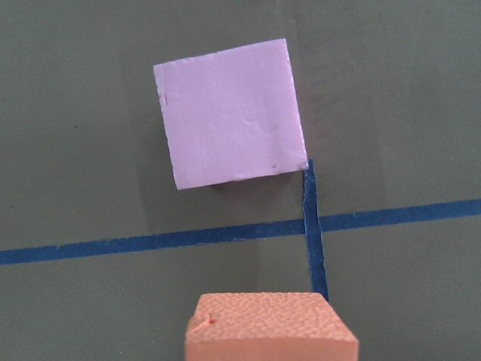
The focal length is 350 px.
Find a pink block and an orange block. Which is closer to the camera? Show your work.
Pink block: pixel (228, 113), depth ≈ 15.9 cm
Orange block: pixel (270, 327), depth ≈ 9.9 cm
Comparison: 9.9 < 15.9
Closer: orange block
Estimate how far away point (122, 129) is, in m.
0.22
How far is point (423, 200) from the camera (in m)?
0.21
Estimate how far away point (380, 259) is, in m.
0.21
